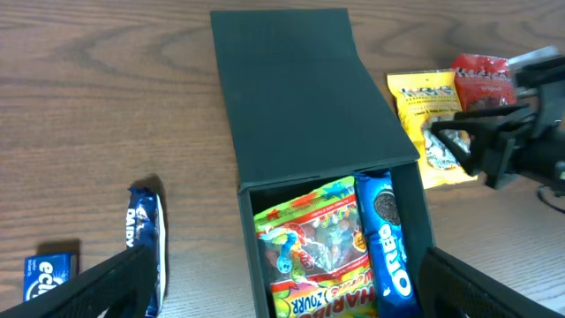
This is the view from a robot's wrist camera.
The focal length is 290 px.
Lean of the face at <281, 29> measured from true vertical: 89°
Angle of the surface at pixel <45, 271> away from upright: 88°
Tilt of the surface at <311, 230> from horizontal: 5°
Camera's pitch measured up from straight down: 15°
